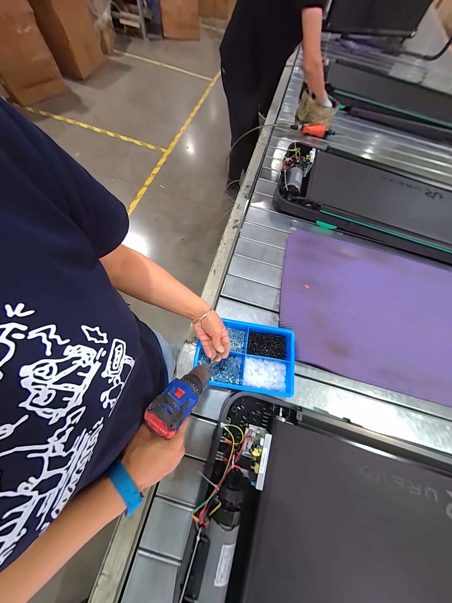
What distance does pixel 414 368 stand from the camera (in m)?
0.66

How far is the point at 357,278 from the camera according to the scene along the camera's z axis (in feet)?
2.57

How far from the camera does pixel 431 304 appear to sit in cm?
74.1

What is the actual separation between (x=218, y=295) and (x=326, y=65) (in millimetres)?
1805

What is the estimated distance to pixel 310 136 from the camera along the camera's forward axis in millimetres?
1133

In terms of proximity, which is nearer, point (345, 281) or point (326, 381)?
point (326, 381)

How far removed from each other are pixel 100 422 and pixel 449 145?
213.2 cm

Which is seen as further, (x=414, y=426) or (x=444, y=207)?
(x=444, y=207)

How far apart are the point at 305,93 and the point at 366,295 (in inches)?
48.89

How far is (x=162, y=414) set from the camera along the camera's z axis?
0.920 ft

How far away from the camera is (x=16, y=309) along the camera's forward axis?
0.434 feet

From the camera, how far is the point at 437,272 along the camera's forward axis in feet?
2.63

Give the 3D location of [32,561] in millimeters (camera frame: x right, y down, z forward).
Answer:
(-218, 292, 213)

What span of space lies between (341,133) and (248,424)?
5.357ft

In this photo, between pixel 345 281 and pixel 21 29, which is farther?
pixel 21 29

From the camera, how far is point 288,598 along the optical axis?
416mm

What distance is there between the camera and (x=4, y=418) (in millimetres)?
132

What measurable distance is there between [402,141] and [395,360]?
55.40 inches

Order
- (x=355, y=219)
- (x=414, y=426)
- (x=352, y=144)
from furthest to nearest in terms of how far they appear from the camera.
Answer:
(x=352, y=144) > (x=355, y=219) > (x=414, y=426)

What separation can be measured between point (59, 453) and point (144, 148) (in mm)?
2335

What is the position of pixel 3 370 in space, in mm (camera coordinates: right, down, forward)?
(-153, 47, 130)

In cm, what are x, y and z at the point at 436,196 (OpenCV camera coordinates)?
(102.7, -51.2, 92.8)

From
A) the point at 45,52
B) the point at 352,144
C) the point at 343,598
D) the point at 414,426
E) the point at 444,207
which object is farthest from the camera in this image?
the point at 45,52
